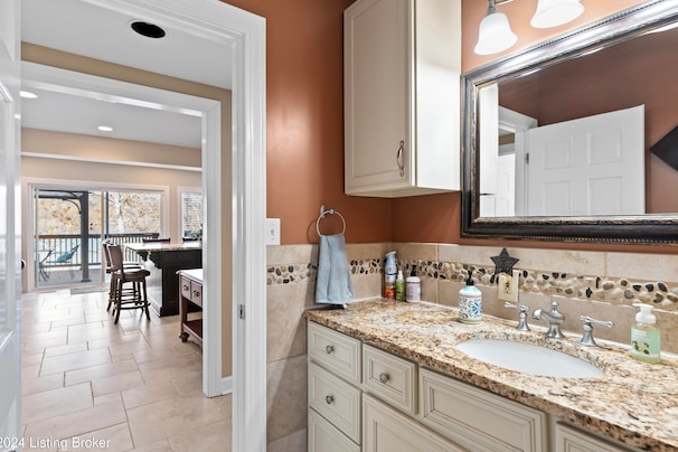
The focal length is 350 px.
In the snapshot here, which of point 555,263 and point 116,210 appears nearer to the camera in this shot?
point 555,263

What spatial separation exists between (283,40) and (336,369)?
1.50 meters

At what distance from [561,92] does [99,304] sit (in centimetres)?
658

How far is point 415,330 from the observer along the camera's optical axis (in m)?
1.30

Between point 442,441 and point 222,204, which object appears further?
point 222,204

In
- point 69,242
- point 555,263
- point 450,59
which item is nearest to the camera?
point 555,263

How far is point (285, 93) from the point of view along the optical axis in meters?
1.66

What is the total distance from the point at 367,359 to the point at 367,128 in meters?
1.02

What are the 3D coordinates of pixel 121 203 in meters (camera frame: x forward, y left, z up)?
(7.41, 4.56, 0.48)

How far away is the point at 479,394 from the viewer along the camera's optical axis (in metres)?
0.93

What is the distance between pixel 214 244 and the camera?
2.71 metres

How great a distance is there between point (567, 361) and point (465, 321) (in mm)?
366

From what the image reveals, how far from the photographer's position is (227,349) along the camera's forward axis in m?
2.77

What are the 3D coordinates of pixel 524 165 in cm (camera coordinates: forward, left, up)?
(140, -74, 24)

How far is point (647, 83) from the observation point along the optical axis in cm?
109

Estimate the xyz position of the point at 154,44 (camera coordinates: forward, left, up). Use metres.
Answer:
(2.17, 1.13, 1.12)

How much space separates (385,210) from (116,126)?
4.49m

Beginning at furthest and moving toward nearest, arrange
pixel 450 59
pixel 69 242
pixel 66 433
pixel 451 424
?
pixel 69 242 > pixel 66 433 > pixel 450 59 > pixel 451 424

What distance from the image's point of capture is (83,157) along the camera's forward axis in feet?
17.3

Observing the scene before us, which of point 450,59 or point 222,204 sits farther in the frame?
point 222,204

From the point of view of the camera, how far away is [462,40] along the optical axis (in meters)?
1.61

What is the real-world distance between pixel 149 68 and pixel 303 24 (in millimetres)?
1426

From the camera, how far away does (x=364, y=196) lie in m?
1.90
